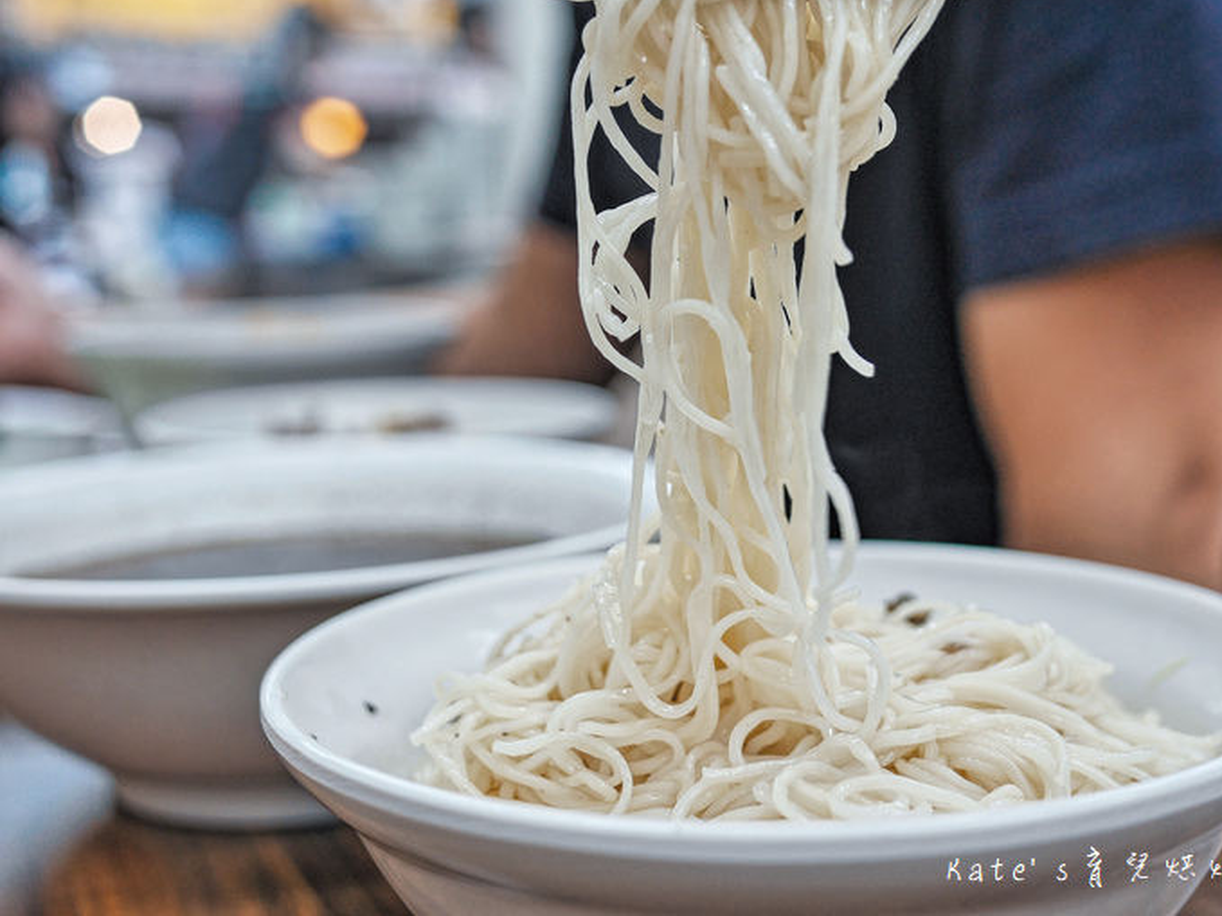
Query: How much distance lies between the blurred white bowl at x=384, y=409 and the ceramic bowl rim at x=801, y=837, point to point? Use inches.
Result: 16.3
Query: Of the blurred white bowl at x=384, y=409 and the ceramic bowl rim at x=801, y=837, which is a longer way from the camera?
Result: blurred white bowl
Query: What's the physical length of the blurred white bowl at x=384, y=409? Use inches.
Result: 7.1
